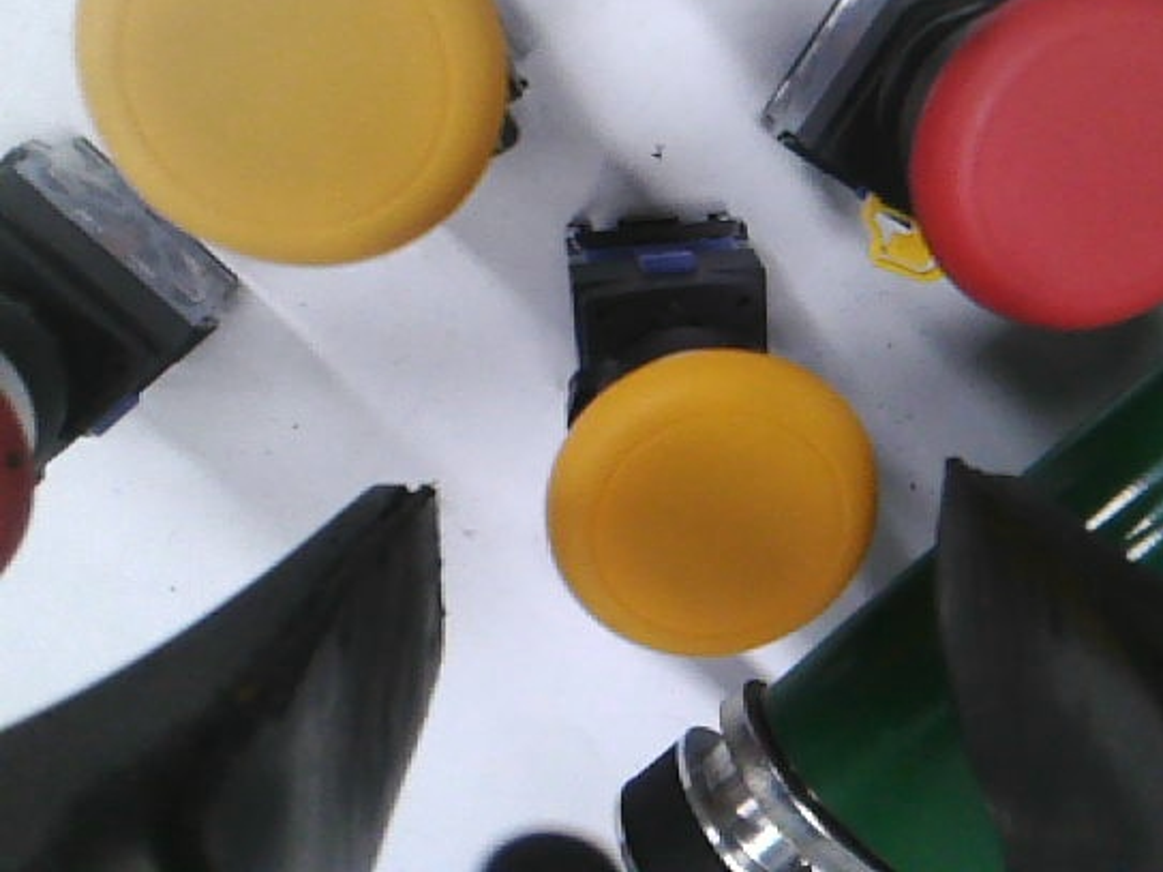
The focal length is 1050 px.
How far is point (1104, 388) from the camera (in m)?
0.207
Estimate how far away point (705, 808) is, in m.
0.145
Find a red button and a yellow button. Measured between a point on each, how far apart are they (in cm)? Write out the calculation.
Red button: at (1093, 131), depth ≈ 11.0 cm
Yellow button: at (292, 41), depth ≈ 9.6 cm
Difference in the image plane ≈ 7.8 cm
Depth difference = 11.0 - 9.6 = 1.4 cm
Straight-line distance = sqrt(difference in the image plane^2 + depth difference^2) = sqrt(7.8^2 + 1.4^2) = 7.9 cm
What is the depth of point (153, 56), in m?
0.095
